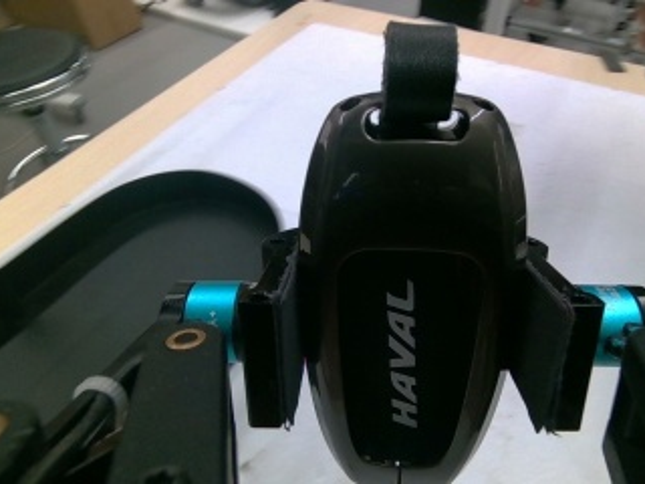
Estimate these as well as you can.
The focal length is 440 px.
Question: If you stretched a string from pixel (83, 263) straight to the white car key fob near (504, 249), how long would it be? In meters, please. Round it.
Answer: not in frame

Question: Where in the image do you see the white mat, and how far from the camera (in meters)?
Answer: (625, 202), 0.34 meters

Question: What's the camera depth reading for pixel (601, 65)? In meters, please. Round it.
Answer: 0.52 meters

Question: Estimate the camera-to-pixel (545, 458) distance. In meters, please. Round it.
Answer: 0.22 meters

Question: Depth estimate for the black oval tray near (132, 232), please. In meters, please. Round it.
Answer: 0.33 meters

